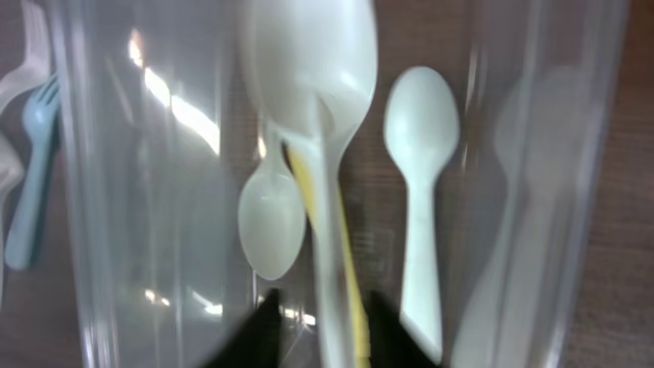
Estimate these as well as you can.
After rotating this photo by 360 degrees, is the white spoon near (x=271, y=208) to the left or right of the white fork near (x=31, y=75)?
Right
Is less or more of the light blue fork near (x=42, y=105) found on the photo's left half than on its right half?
More
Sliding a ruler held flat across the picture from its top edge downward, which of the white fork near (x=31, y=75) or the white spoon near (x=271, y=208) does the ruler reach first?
The white fork
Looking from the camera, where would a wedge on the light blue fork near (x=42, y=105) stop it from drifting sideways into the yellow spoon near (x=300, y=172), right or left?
Right
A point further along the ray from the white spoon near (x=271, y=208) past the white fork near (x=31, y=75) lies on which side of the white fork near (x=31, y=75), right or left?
Left
